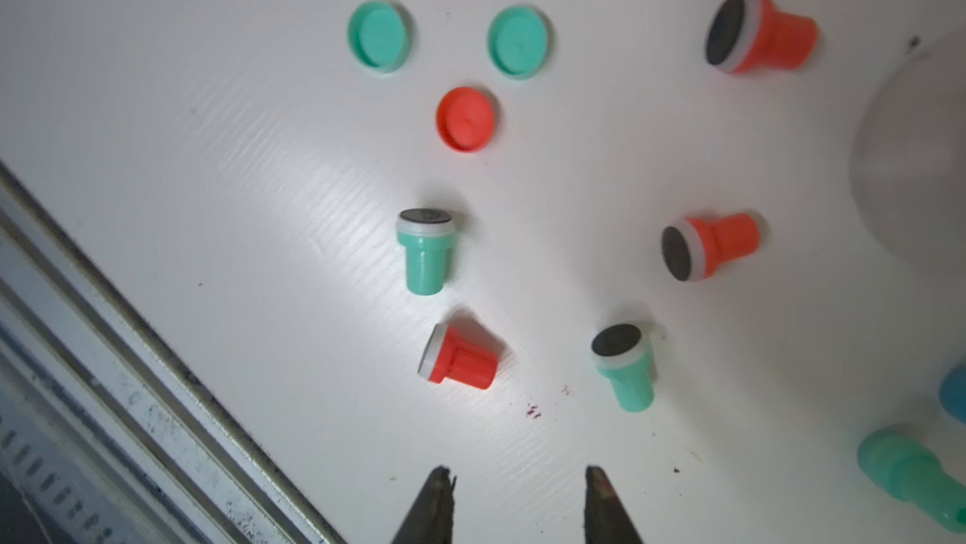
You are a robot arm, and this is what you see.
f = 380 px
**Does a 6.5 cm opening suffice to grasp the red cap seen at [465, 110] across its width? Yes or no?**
yes

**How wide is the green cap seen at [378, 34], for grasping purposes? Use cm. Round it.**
I'd estimate 3 cm.

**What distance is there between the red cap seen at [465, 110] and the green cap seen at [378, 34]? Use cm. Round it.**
5 cm or so.

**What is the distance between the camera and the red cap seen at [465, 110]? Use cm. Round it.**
Close to 18 cm.

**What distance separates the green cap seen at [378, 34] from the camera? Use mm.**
Its depth is about 175 mm.

